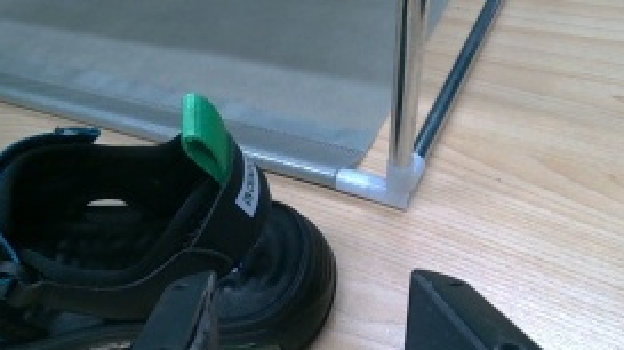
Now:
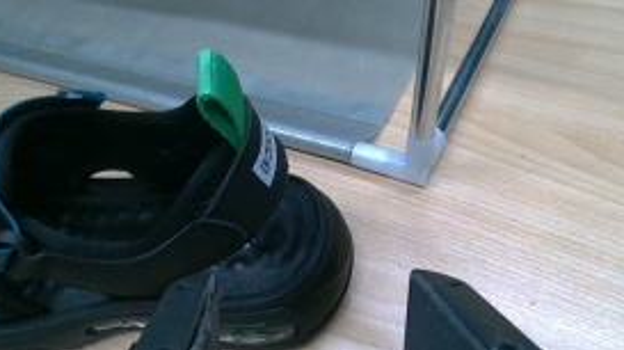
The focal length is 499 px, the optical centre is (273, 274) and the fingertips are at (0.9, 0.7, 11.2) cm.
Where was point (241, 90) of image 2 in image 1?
[224, 128]
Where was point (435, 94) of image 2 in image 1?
[410, 125]
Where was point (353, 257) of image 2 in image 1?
[336, 278]
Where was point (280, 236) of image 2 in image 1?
[265, 260]
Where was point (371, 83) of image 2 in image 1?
[355, 110]
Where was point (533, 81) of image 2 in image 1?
[509, 107]
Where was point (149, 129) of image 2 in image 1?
[141, 162]
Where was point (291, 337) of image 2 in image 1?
out of view
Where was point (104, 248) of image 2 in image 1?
[98, 276]
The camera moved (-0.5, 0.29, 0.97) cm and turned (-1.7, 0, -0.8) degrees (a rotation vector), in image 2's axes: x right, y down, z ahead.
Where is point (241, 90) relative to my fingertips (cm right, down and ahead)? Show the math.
Match in image 1: (224, 128)
Lens distortion: small
Without the rotation = (224, 128) rotated by (1.7, 0, 0.8) degrees = (226, 111)
Shift in y = 111 − 90 = 21 px
Pixels from centre = 111 − 274 = -163 px
Depth = (focal length × move down − pixels from centre × move ahead) ÷ shift = (499 × 0.29 − (-163) × 0.97) ÷ 21 = (144.71 − (-158.11)) ÷ 21 = 302.82 ÷ 21 = 14.4 cm
Right of the camera = (x − centre x) × depth ÷ focal length = (241 − 273) × 14.4 ÷ 499 = -0.9 cm
Down from the camera = (y − centre y) × depth ÷ focal length = (90 − 274) × 14.4 ÷ 499 = -5.3 cm
Offset = (right, down, depth) − fingertips = (-0.9, -5.3, 14.4) − (0.9, 0.7, 11.2) = (-1.8, -6.0, 3.2) cm
Between the fingers? no
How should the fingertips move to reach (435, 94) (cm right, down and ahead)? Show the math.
Match in image 1: (410, 125)
Lens distortion: small
Without the rotation = (410, 125) rotated by (1.7, 0, 0.8) degrees = (413, 111)
Shift in x = 413 − 435 = -22 px
Pixels from centre = 413 − 273 = 140 px
Depth = (focal length × move right − pixels from centre × move ahead) ÷ shift = (499 × (-0.5) − 140 × 0.97) ÷ (-22) = (-249.5 − 135.8) ÷ (-22) = -385.3 ÷ (-22) = 17.5 cm
Right of the camera = (x − centre x) × depth ÷ focal length = (435 − 273) × 17.5 ÷ 499 = 5.7 cm
Down from the camera = (y − centre y) × depth ÷ focal length = (94 − 274) × 17.5 ÷ 499 = -6.3 cm
Offset = (right, down, depth) − fingertips = (5.7, -6.3, 17.5) − (0.9, 0.7, 11.2) = (4.8, -7.0, 6.3) cm
Between the fingers? no
